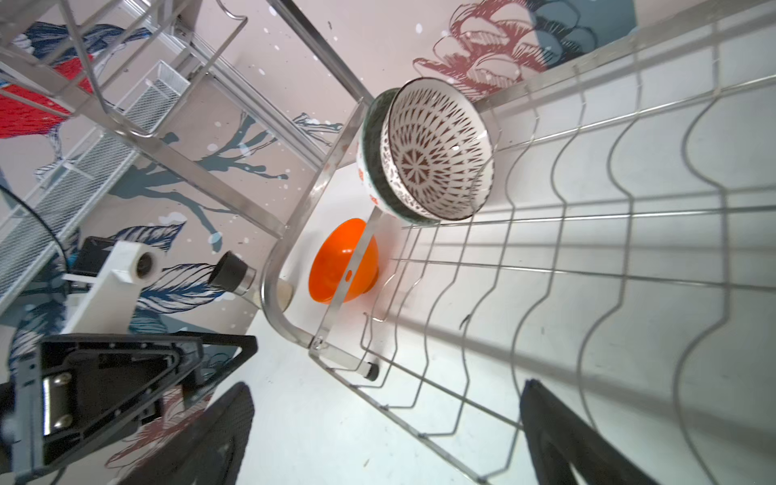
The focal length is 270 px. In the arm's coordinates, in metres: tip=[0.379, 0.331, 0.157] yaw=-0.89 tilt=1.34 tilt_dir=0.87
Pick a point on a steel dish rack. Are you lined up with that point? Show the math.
Steel dish rack: pixel (602, 287)
Going straight down, the gripper lands at: (526, 457)
Error right in the image ≈ 0.086 m
Error up in the image ≈ 0.079 m
Image right, in the arm's axes = (cos(yaw), sin(yaw)) = (cos(-0.89), sin(-0.89)) = (0.629, -0.777)
Image up, in the arm's axes = (-sin(yaw), cos(yaw)) = (0.777, 0.629)
Move = error right · image right + error up · image up = 0.086 · (0.629, -0.777) + 0.079 · (0.777, 0.629) = (0.115, -0.017) m
New position = tip + move = (0.379, 0.331) + (0.115, -0.017) = (0.494, 0.314) m
Distance to move = √(0.115² + (-0.017)²) = 0.116 m
Lined up (within 0.02 m)? 0.116 ≥ 0.02, so no
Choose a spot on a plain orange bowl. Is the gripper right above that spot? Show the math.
Plain orange bowl: pixel (332, 258)
Going straight down, the gripper lands at: (526, 457)
Error right in the image ≈ -0.176 m
Error up in the image ≈ 0.231 m
Image right, in the arm's axes = (cos(yaw), sin(yaw)) = (cos(-0.89), sin(-0.89)) = (0.629, -0.777)
Image up, in the arm's axes = (-sin(yaw), cos(yaw)) = (0.777, 0.629)
Move = error right · image right + error up · image up = -0.176 · (0.629, -0.777) + 0.231 · (0.777, 0.629) = (0.069, 0.282) m
New position = tip + move = (0.379, 0.331) + (0.069, 0.282) = (0.448, 0.613) m
Distance to move = √(0.069² + 0.282²) = 0.290 m
Lined up (within 0.02 m)? 0.290 ≥ 0.02, so no
